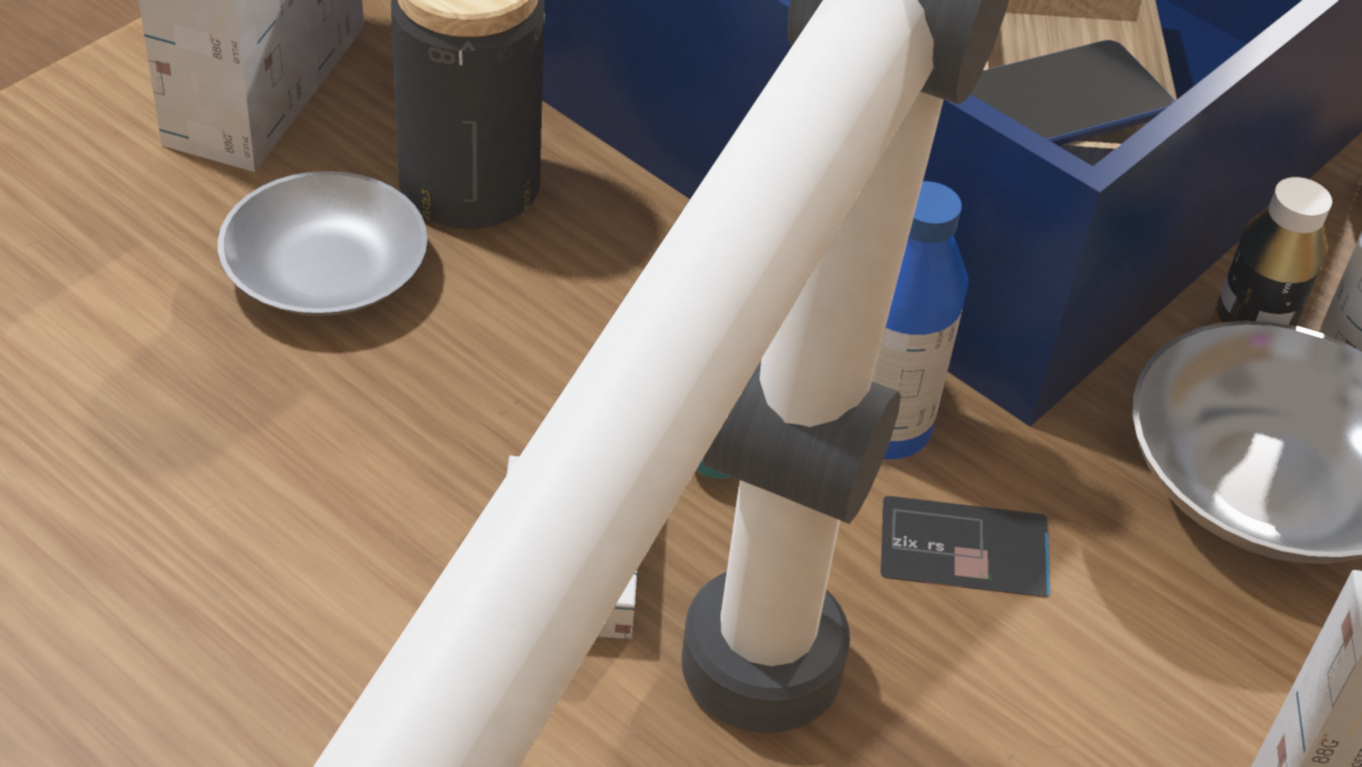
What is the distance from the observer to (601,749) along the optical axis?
921 mm

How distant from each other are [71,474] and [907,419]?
0.43m

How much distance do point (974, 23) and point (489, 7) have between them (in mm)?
430

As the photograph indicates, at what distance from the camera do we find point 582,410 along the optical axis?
0.56 metres

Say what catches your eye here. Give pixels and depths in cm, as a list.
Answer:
- phone [1075, 91]: 119.6 cm
- bottle [1277, 257]: 107.2 cm

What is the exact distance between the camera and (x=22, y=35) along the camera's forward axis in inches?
90.02

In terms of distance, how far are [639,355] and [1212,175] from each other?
0.60m

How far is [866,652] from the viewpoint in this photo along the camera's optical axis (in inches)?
38.14

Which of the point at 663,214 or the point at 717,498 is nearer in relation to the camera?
the point at 717,498

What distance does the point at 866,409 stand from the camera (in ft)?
2.63

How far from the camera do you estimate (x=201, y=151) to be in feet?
3.86

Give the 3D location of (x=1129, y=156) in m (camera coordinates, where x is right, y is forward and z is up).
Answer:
(0.221, 0.975, 0.112)

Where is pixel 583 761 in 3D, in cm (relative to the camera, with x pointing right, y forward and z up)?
(-4.5, 91.6, -17.4)

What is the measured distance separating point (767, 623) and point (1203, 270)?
42.4 centimetres

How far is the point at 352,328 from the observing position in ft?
3.59

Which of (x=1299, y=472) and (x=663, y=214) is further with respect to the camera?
(x=663, y=214)

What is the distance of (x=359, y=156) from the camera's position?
119.1cm

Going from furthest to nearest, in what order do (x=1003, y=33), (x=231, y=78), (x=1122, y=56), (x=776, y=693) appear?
(x=1003, y=33) → (x=1122, y=56) → (x=231, y=78) → (x=776, y=693)
